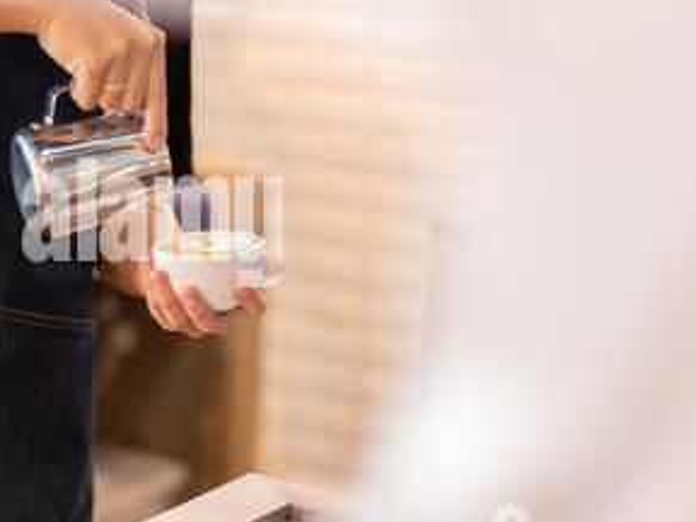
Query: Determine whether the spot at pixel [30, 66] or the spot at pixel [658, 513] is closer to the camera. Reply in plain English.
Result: Comparing the spot at pixel [30, 66] and the spot at pixel [658, 513], the smaller distance from the camera belongs to the spot at pixel [658, 513].
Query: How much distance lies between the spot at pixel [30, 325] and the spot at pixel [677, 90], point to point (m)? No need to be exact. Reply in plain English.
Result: Taking depth into account, the spot at pixel [30, 325] and the spot at pixel [677, 90] are 0.6 metres apart.
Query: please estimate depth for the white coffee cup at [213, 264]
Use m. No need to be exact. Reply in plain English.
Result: The camera sees the white coffee cup at [213, 264] at a depth of 1.4 metres.
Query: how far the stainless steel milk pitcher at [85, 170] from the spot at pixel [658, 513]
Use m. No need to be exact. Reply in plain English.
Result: A string stretched from the stainless steel milk pitcher at [85, 170] to the spot at pixel [658, 513] would measure 0.5 metres.
